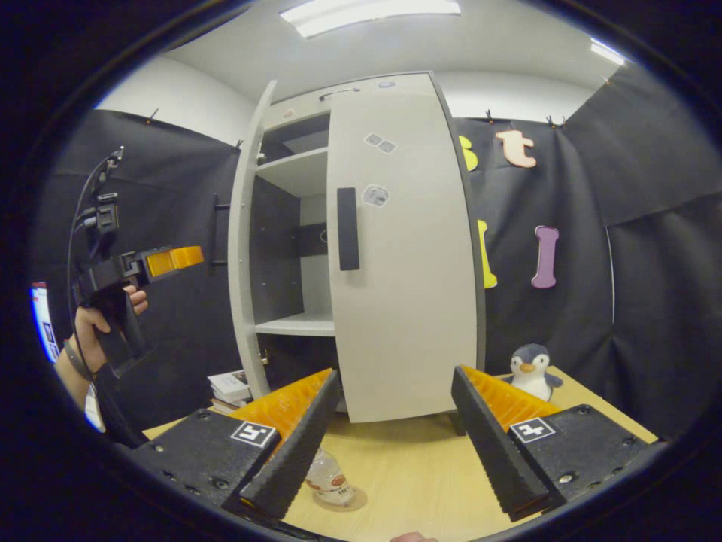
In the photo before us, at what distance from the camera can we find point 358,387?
1.204ft

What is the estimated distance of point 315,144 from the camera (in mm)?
649

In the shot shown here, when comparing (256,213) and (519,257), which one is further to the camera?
(519,257)

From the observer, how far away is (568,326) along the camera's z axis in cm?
72.9

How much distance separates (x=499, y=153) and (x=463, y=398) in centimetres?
113.5

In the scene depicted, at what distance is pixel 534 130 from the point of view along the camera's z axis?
76.6cm

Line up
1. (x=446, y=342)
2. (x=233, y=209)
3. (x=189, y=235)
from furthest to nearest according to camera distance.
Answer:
(x=189, y=235), (x=233, y=209), (x=446, y=342)

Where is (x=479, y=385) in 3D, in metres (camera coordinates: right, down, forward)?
(0.064, 0.072, 0.108)

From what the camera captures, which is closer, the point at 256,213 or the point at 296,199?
the point at 256,213

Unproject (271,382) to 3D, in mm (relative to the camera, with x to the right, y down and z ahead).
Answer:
(-249, 335, 554)

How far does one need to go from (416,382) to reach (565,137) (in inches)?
55.03

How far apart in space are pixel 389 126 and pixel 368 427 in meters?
0.774

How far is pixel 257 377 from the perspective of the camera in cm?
49.8

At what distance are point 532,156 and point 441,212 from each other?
0.887 meters

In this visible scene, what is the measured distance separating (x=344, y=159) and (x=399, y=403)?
49.3 centimetres

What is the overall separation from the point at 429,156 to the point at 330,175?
183 millimetres

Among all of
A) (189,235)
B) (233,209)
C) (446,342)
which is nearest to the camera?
(446,342)

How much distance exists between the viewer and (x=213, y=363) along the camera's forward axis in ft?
2.218

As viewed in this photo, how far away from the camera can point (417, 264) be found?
37.2 centimetres

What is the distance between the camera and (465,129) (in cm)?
91.2

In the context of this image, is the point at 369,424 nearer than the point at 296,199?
Yes

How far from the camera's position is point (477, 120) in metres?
0.894

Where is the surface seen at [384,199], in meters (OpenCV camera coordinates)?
(0.036, -0.131, 0.373)
